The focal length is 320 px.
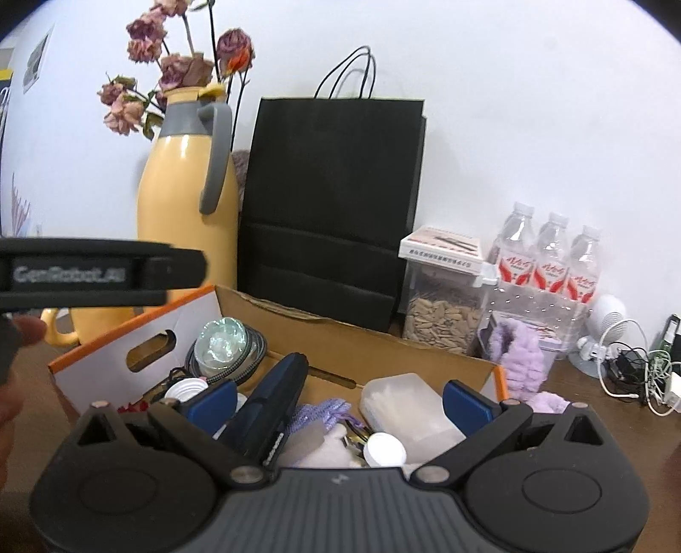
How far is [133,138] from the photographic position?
23.93 inches

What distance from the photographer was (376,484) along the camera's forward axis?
53 mm

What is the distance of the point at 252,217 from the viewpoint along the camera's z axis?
460 millimetres

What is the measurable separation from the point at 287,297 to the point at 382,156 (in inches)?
9.74

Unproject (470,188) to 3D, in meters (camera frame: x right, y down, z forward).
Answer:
(0.202, -0.186, 0.444)

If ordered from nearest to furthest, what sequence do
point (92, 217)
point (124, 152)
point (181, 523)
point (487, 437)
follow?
point (181, 523), point (487, 437), point (124, 152), point (92, 217)

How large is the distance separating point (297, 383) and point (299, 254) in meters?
0.26

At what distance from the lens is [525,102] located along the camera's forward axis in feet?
1.17

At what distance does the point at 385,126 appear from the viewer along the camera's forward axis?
349 mm

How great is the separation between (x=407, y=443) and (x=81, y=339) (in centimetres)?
39.3

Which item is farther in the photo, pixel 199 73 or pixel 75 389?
pixel 199 73

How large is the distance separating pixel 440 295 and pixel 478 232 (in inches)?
6.25

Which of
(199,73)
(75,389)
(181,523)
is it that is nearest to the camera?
(181,523)

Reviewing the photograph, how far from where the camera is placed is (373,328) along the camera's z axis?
0.44 meters

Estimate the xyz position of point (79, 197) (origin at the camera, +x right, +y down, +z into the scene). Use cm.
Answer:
(-89.6, -37.6, 75.5)

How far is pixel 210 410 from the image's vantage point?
0.10m

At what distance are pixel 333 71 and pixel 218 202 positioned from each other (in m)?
0.32

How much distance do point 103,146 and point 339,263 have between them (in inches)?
33.44

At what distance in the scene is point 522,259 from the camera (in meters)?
0.41

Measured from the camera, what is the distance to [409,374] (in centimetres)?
28.8

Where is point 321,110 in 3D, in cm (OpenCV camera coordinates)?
(-2.7, -27.2, 37.8)

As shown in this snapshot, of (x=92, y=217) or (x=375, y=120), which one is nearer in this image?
(x=375, y=120)

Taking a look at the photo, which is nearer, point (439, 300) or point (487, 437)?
point (487, 437)
